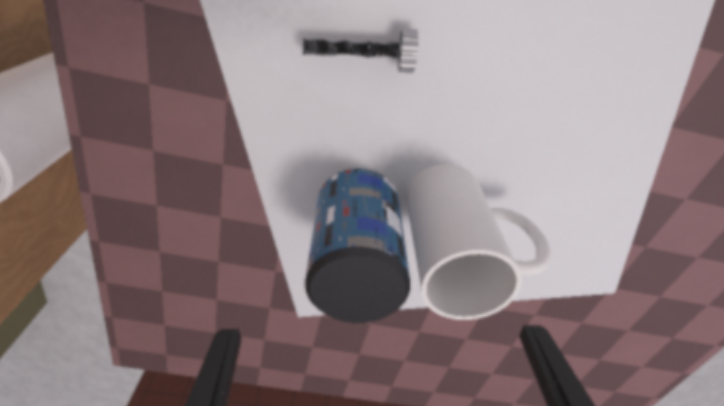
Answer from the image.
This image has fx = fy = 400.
> Does the mug appear on the left or right relative to the tool tip?
A. left B. right
B
> Left or right of the claw is the spot at pixel (211, 70)?
A. right B. left
B
> Suppose you drive the end effector forward by 6 cm. Would you still come up short of the mug?
A. No B. Yes
B
> How should I move, left or right, to get my gripper in line with the spot at pixel (502, 153)?
A. right B. left
A
